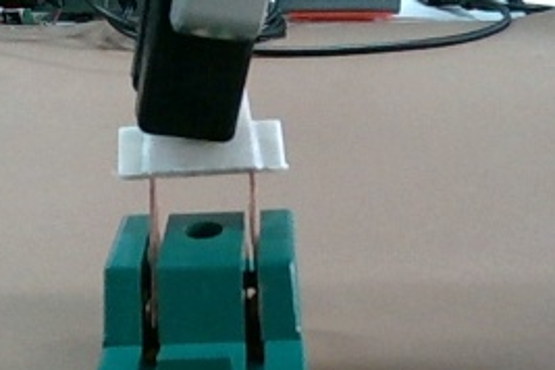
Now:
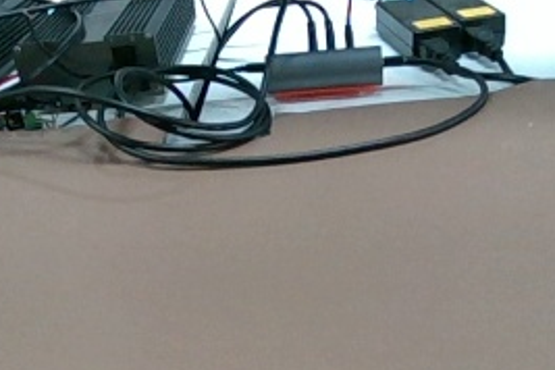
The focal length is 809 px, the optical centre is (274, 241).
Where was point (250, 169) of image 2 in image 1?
[266, 58]
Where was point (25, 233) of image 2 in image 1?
[23, 93]
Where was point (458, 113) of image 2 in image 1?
[481, 28]
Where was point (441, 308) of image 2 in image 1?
[484, 156]
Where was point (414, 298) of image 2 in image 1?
[453, 148]
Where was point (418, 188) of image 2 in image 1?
[446, 76]
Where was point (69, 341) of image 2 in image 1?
[73, 167]
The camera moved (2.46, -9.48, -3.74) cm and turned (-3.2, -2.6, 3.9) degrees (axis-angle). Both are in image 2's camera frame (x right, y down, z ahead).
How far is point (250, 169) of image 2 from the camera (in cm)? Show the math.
In image 1: (266, 58)
Lens distortion: small
Corrected for the turn = (266, 58) rotated by (3.2, 2.6, -3.9) degrees = (289, 10)
Shift in y = 10 − 169 = -159 px
Pixels from centre = 10 − 241 = -231 px
Depth = (focal length × move down − pixels from centre × move ahead) ÷ shift = (809 × (-9.48) − (-231) × (-3.74)) ÷ (-159) = (-7669.32 − 863.94) ÷ (-159) = -8533.26 ÷ (-159) = 53.7 cm
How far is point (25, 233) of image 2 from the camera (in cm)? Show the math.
In image 1: (23, 93)
Lens distortion: small
Corrected for the turn = (23, 93) rotated by (3.2, 2.6, -3.9) degrees = (49, 64)
Shift in y = 64 − 233 = -169 px
Pixels from centre = 64 − 241 = -177 px
Depth = (focal length × move down − pixels from centre × move ahead) ÷ shift = (809 × (-9.48) − (-177) × (-3.74)) ÷ (-169) = (-7669.32 − 661.98) ÷ (-169) = -8331.3 ÷ (-169) = 49.3 cm
